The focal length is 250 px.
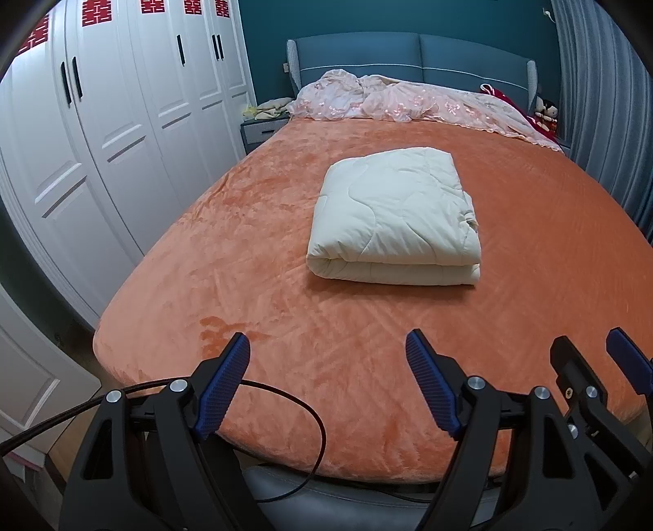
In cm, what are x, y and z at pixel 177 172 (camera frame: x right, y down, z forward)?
(-87.7, -55.4, 121.7)

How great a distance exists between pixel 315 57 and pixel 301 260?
1805 millimetres

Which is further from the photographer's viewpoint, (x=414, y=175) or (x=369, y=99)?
(x=369, y=99)

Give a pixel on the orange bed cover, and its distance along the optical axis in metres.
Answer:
[245, 262], 0.454 metres

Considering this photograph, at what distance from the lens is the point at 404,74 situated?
133.6cm

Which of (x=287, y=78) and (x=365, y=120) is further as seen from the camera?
(x=287, y=78)

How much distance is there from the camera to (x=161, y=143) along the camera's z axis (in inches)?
40.85

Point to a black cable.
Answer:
(307, 407)

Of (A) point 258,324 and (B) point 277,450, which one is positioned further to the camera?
(A) point 258,324

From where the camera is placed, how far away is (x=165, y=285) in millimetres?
427

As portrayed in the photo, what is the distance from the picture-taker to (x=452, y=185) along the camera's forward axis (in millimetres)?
370

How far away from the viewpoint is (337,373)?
0.289 meters

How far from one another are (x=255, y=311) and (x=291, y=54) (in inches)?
76.87

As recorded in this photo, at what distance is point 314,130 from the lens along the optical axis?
1119 millimetres

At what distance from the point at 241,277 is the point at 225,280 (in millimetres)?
33

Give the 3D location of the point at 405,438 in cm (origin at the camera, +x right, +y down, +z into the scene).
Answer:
(8.7, 18.9, 22.3)

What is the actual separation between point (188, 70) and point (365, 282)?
1682 millimetres

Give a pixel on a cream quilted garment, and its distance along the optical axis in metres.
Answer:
(392,217), 0.326 metres

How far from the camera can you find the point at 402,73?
133.5cm

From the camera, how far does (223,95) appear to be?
1.458 meters
